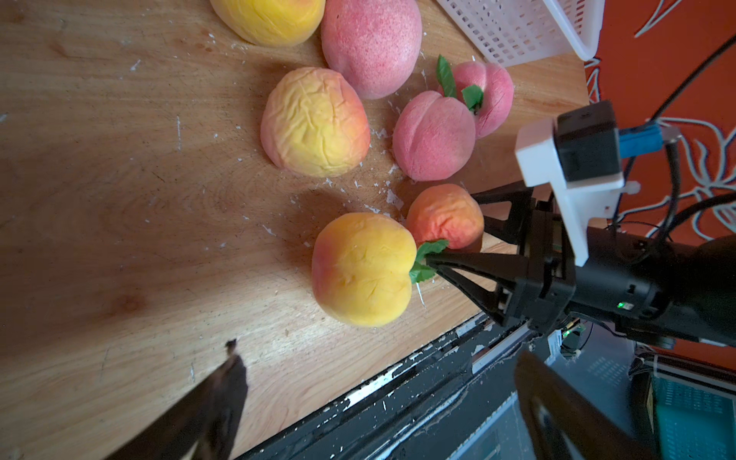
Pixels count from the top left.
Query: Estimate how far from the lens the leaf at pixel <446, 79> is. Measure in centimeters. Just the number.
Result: 23.0
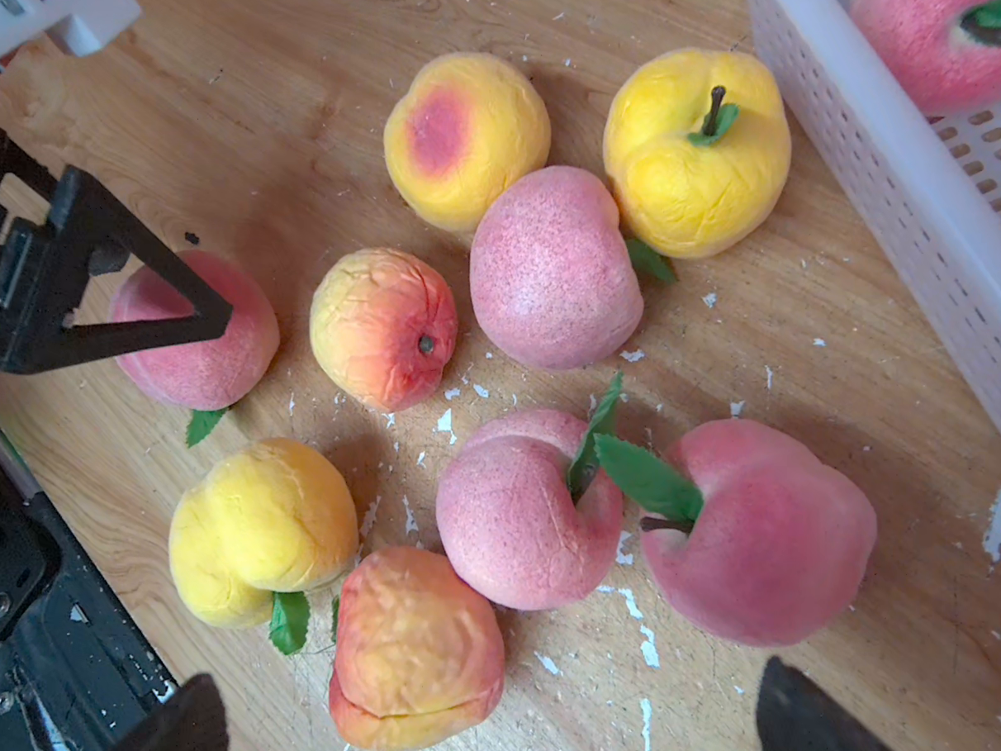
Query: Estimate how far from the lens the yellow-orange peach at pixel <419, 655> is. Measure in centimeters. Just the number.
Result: 20.3
